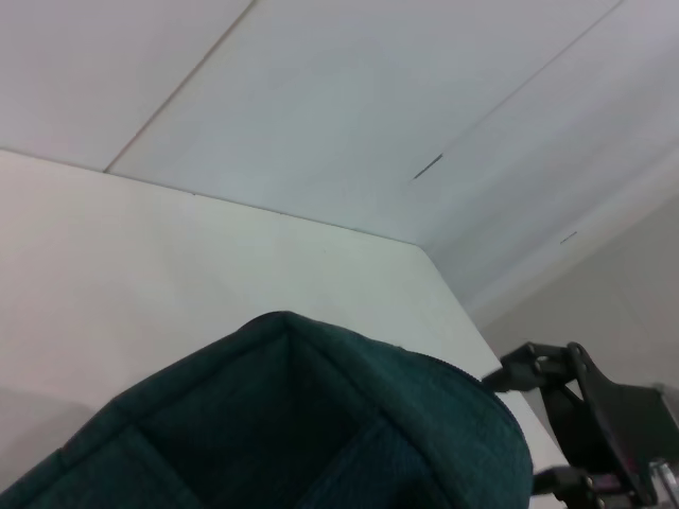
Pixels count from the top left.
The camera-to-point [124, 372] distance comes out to 39 centimeters.
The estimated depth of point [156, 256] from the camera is 49 centimeters.
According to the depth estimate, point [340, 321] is 64 centimeters from the camera.
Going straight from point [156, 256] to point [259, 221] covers 18 centimeters.
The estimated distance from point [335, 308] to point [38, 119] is 33 centimeters.
